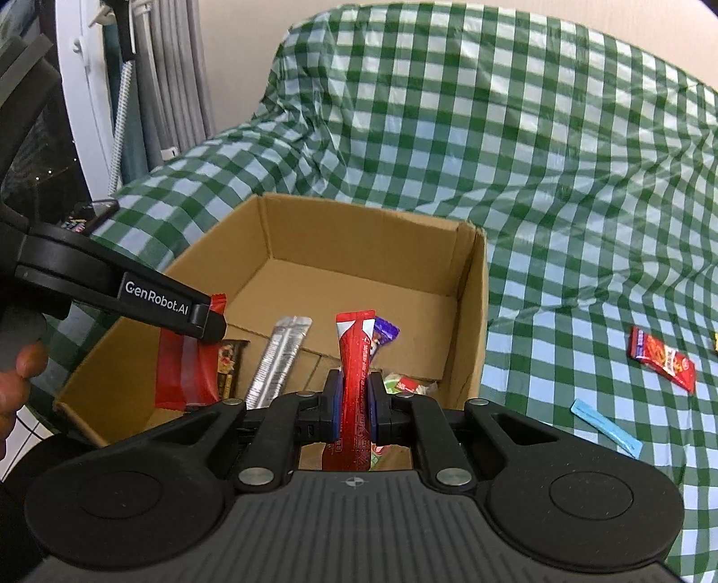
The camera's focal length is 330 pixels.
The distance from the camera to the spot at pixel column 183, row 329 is 155 millimetres.
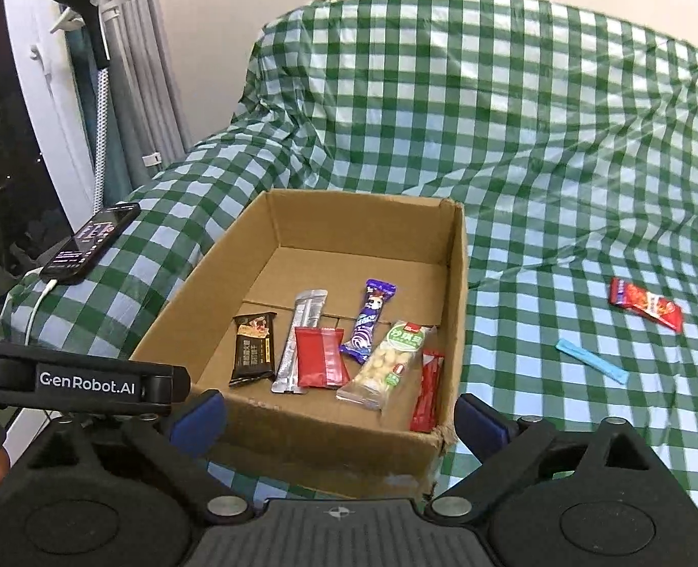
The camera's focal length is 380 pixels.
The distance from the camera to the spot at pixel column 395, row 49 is 635 millimetres.
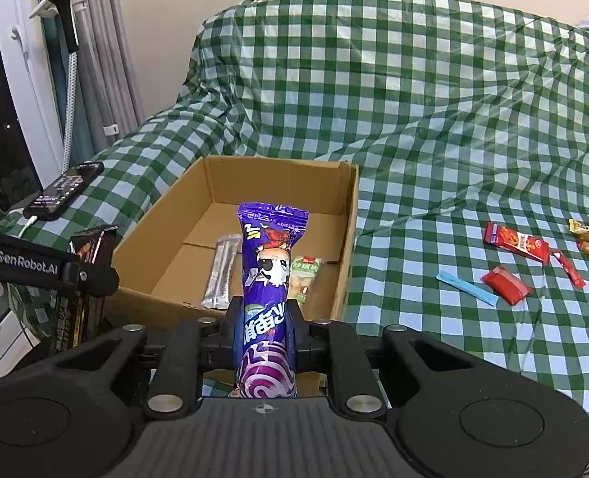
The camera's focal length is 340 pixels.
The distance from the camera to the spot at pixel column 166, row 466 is 39 millimetres.
